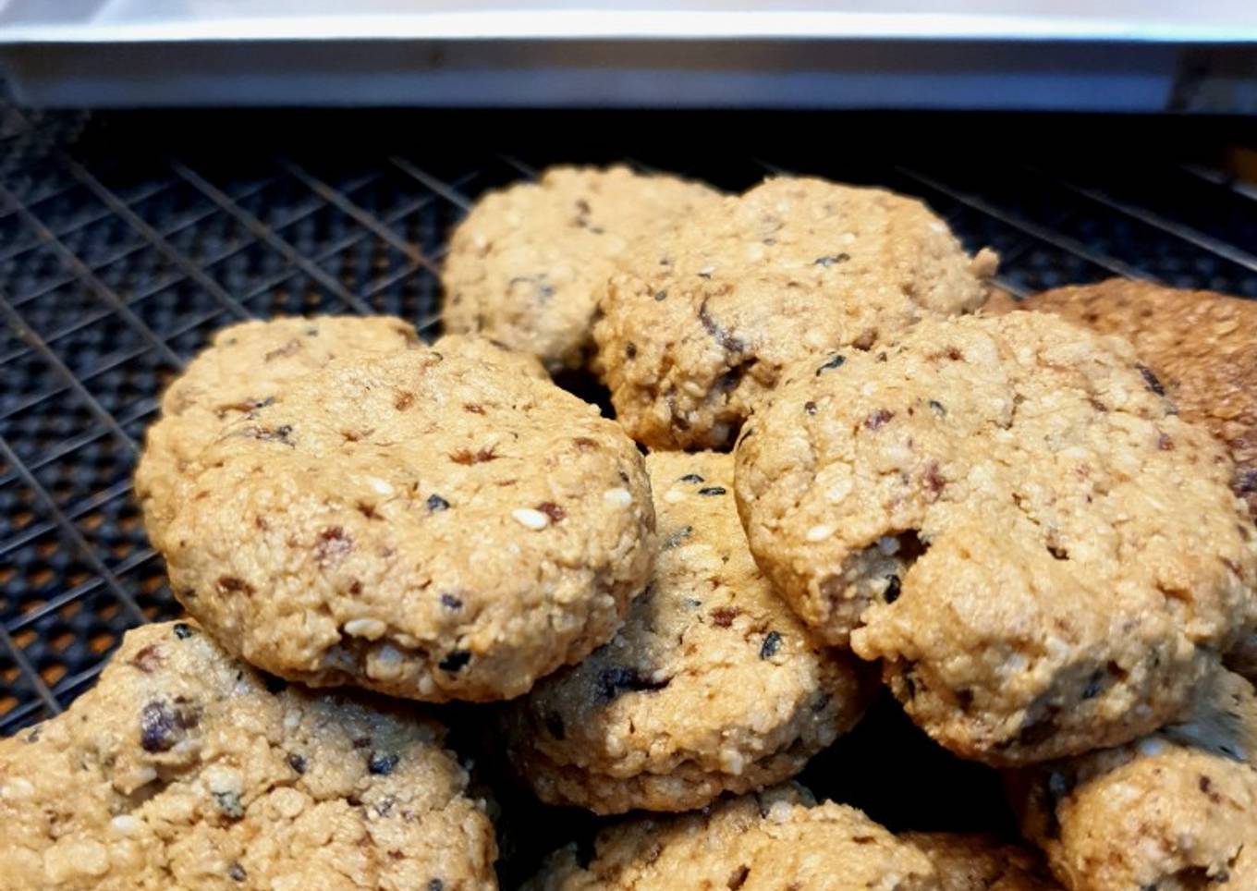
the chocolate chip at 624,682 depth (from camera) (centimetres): 22.5
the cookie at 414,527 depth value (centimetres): 21.4
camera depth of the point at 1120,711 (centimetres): 20.9
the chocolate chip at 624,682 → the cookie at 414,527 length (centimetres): 3.2
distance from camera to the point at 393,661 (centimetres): 21.0
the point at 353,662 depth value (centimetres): 21.3
